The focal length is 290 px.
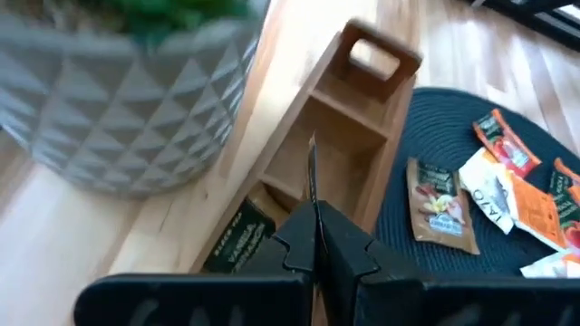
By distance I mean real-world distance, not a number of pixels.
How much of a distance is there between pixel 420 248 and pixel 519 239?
11.4cm

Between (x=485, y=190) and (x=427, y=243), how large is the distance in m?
0.091

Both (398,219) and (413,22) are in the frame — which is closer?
(398,219)

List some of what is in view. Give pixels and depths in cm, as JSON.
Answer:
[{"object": "dark green sachet", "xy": [237, 237], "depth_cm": 14.9}]

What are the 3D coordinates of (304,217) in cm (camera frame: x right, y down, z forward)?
(0.4, 1.6, 8.8)

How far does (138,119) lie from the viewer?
0.376 feet

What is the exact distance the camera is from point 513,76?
1.335 feet

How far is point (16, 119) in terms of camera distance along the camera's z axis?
11.8 centimetres

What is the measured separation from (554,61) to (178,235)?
1.999 feet

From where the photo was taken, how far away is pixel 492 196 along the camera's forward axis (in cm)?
27.3

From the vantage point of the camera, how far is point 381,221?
232 millimetres

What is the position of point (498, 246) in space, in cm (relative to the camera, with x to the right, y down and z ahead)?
(18.3, 7.2, 25.7)

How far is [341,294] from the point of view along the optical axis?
72 mm

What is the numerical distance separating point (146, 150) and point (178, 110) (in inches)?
1.20

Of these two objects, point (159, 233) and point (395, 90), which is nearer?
point (159, 233)

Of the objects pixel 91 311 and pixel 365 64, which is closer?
pixel 91 311

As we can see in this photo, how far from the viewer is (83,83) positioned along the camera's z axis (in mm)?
93

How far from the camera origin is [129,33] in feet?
0.285
